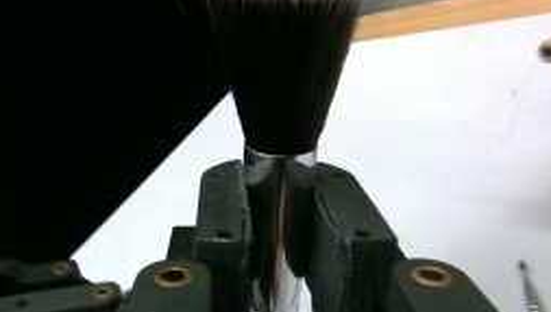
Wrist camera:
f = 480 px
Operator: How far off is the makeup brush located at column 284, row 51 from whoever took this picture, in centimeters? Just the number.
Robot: 7
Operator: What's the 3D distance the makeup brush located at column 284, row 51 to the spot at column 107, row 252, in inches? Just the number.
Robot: 17
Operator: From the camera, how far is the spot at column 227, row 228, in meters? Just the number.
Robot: 0.08
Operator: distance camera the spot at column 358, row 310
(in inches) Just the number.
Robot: 3
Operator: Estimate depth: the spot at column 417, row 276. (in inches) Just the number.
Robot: 3
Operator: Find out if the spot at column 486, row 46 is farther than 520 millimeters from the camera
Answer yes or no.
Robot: No.
